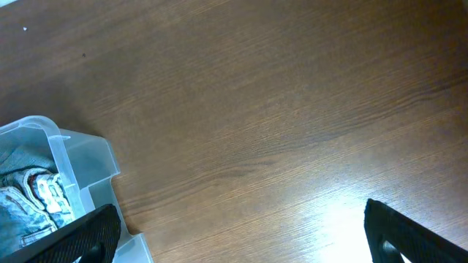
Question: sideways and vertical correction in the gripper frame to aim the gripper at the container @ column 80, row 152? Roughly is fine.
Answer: Go 19 cm left and 7 cm down.

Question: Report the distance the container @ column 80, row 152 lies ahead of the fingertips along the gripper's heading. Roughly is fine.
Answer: Looks like 18 cm.

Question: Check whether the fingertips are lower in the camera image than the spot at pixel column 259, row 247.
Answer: No.

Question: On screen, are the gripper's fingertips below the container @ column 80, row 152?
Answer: Yes.

